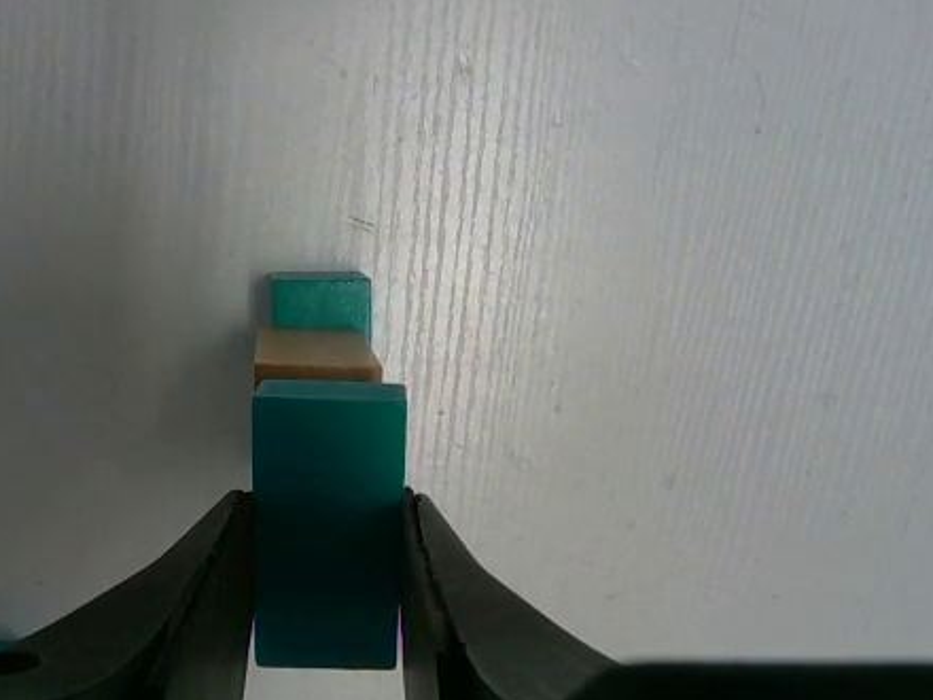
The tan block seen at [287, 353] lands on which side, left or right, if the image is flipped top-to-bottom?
left
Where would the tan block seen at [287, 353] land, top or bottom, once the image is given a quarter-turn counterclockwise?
bottom
